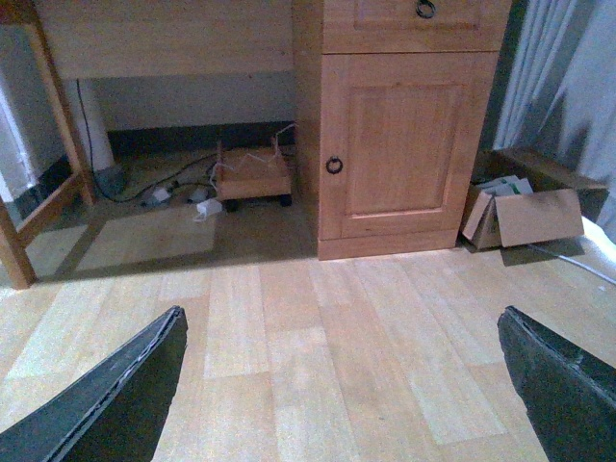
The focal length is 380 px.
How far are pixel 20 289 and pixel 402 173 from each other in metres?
1.01

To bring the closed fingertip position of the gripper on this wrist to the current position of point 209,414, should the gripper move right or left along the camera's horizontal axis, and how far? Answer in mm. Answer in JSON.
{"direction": "left", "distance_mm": 184}

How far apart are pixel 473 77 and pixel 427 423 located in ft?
2.42

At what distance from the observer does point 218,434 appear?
25.38 inches

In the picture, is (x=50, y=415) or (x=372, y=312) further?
(x=372, y=312)

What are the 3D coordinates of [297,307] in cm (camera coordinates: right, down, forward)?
(-2.4, 17.0, 90.7)

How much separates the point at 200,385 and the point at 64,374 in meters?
0.27

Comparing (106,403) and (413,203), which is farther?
(413,203)

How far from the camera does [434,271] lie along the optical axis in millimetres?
996

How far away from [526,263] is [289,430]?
0.76 meters

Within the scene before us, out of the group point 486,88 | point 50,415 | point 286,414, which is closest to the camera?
point 50,415

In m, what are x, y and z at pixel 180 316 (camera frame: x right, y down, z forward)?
(-0.031, 0.020, 0.094)

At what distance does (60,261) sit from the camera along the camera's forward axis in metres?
1.07

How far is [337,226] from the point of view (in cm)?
101.1

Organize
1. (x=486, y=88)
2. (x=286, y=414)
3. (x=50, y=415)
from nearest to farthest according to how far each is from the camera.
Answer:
(x=50, y=415) < (x=286, y=414) < (x=486, y=88)

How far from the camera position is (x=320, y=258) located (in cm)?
105.4

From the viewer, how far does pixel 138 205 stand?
133.5 cm

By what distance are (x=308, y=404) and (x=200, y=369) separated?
8.90 inches

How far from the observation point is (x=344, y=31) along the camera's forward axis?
793 millimetres

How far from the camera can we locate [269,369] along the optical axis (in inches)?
29.92

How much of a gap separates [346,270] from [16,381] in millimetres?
741

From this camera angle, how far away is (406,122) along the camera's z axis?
89.6cm

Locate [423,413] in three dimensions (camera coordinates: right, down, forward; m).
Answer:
(0.202, 0.313, 0.671)

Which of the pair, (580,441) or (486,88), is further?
(486,88)

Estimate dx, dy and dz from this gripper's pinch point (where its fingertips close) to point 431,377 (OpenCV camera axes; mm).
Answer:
(230, 252, 635)

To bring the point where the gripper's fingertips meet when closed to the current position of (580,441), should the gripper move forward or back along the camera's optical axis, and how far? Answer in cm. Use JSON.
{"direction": "back", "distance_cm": 2.6}

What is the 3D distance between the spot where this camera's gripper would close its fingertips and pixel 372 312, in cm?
81.8
